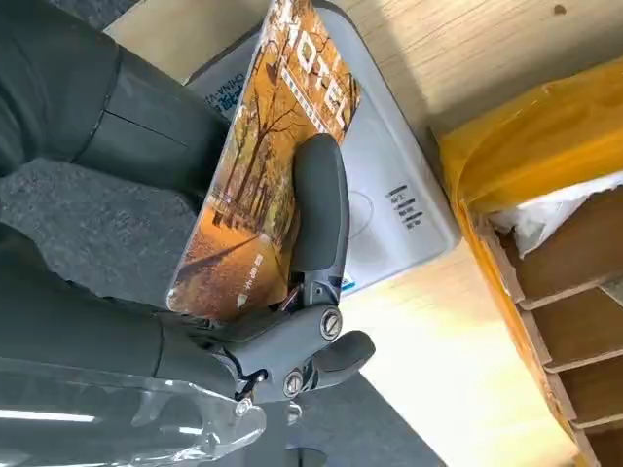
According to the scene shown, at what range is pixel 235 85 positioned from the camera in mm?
158

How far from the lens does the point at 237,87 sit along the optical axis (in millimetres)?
158

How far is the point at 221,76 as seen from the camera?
15.7cm

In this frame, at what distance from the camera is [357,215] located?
0.578 feet

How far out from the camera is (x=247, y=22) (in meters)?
0.163

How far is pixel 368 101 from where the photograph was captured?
5.86 inches

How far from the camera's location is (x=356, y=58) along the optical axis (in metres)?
0.145
